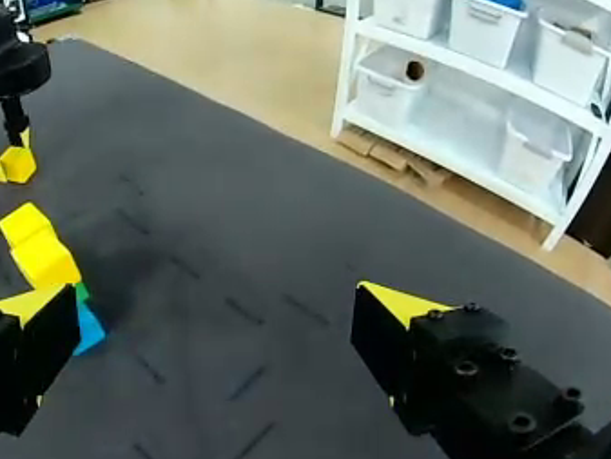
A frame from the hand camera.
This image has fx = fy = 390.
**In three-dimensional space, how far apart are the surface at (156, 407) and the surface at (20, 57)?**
12 in.

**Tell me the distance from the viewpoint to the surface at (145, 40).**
96 in.

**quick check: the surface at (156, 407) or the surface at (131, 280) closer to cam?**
The surface at (156, 407).

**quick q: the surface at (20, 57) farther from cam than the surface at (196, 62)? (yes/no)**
No.

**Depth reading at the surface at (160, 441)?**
8 in.

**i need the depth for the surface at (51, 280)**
8 in.

